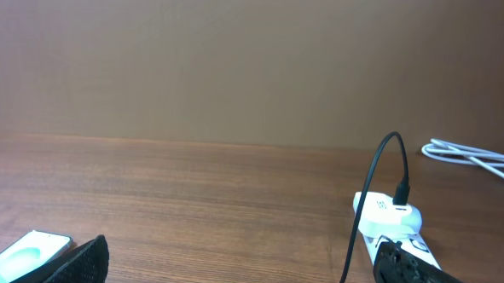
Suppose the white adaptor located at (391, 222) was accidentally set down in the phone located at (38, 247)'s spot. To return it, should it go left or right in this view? right
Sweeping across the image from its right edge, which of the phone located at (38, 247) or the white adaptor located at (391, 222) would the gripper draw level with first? the white adaptor
